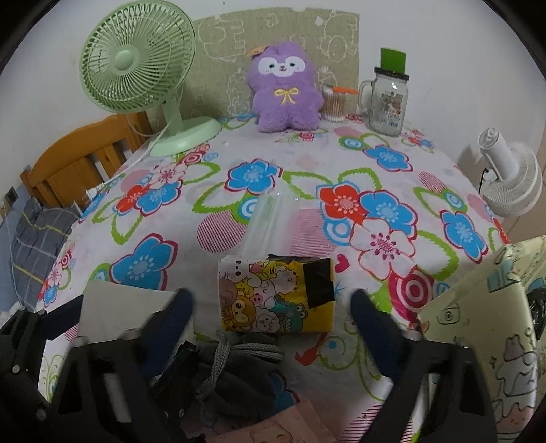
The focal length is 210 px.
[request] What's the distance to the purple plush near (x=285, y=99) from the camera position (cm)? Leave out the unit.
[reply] 32.3
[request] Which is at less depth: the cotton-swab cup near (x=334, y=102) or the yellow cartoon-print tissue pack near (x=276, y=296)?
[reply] yellow cartoon-print tissue pack
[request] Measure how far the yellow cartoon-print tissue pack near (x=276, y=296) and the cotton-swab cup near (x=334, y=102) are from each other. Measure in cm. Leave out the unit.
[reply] 41.4
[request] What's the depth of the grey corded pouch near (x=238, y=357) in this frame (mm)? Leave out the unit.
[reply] 105
